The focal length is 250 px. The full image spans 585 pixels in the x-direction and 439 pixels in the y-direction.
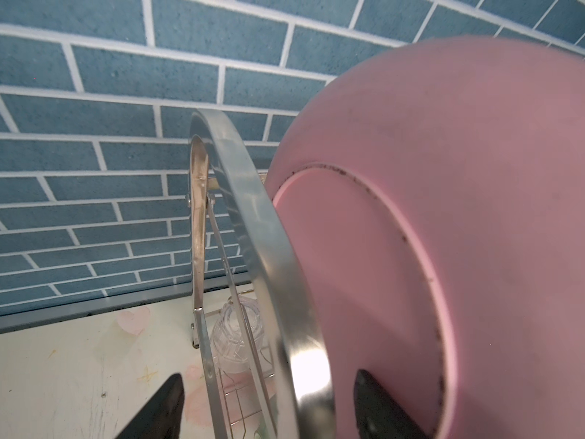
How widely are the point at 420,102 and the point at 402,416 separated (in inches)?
3.13

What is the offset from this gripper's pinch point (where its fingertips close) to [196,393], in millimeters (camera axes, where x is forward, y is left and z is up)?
(275, 145, -203)

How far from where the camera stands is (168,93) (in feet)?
0.786

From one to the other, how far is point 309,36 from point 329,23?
0.071 ft

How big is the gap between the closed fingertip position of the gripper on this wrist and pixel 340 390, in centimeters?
2.9

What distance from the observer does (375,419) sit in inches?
2.83

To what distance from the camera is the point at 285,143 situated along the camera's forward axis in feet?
0.377

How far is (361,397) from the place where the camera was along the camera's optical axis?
82 mm

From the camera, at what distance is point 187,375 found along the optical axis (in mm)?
375

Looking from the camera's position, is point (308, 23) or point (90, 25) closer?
point (90, 25)

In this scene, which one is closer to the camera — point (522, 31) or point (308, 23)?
point (308, 23)

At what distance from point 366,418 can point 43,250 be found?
0.429 m

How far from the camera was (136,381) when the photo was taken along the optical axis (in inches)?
13.67

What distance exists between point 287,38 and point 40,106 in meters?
0.230

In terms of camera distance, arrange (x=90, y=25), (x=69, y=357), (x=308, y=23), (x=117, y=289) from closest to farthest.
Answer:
(x=90, y=25) → (x=308, y=23) → (x=69, y=357) → (x=117, y=289)

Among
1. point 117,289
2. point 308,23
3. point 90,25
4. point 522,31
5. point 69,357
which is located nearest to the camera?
point 90,25

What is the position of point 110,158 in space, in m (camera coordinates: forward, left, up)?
(0.258, 0.202, 0.062)

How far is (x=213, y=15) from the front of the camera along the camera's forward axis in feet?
0.705

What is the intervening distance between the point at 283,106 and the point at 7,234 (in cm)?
36.5

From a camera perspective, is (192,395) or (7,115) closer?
(7,115)

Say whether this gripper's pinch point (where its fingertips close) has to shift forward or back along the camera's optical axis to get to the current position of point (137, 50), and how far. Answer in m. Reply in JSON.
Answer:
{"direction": "forward", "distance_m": 0.119}

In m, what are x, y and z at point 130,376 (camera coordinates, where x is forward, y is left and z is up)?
(0.348, 0.257, -0.232)

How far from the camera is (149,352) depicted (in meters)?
0.378

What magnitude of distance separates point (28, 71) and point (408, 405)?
1.030 ft

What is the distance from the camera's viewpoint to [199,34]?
219 millimetres

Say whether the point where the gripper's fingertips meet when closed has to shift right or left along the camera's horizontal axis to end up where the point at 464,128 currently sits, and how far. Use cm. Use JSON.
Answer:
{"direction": "right", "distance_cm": 4.9}

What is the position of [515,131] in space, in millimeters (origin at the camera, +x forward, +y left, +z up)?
(58, -45, 17)
